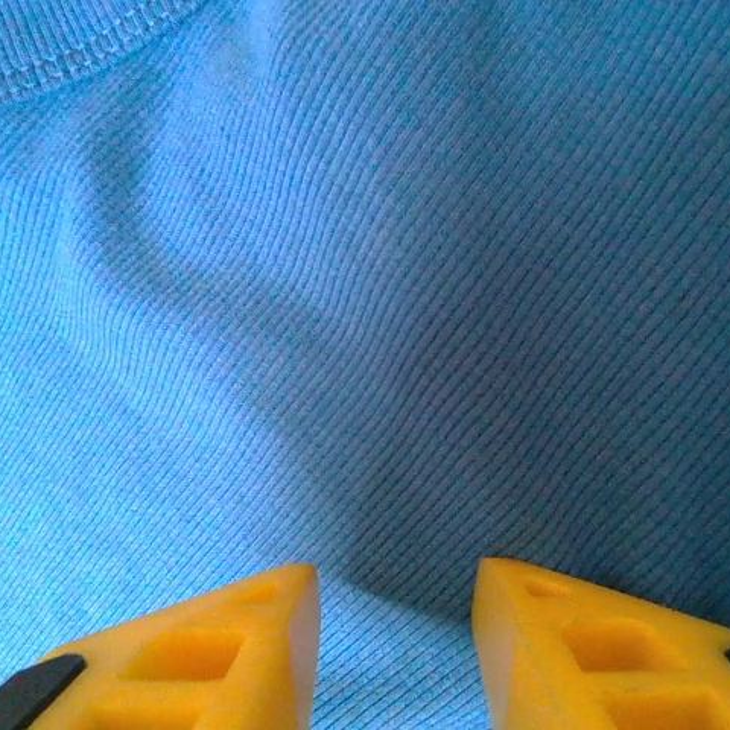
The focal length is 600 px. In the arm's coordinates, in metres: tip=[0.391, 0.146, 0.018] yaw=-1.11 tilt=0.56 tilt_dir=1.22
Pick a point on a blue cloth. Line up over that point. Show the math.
Blue cloth: pixel (391, 292)
Where the gripper would land: (409, 582)
Offset right in the picture: about -0.001 m
Offset up in the picture: about 0.047 m
Picture right, in the arm's axes = (cos(yaw), sin(yaw)) = (cos(-1.11), sin(-1.11)) = (0.445, -0.896)
Picture up, in the arm's axes = (-sin(yaw), cos(yaw)) = (0.896, 0.445)
Move = offset right * picture right + offset up * picture up = -0.001 * (0.445, -0.896) + 0.047 * (0.896, 0.445) = (0.042, 0.022) m
New position = tip + move = (0.391, 0.146) + (0.042, 0.022) = (0.433, 0.168) m
Distance to move = sqrt(0.042^2 + 0.022^2) = 0.047 m
Lined up already (within 0.02 m)? 0.047 >= 0.02, so no
